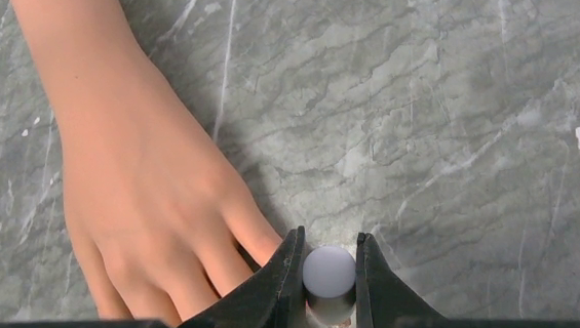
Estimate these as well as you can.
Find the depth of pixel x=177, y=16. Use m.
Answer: That's 0.236 meters.
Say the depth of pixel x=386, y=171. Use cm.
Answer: Approximately 18.0 centimeters.
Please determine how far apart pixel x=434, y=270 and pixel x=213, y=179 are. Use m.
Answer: They're about 0.096 meters apart.
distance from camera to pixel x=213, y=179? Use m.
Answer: That's 0.187 meters.
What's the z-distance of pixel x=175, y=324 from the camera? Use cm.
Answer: About 18.9 centimeters.
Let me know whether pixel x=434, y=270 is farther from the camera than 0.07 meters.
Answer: yes
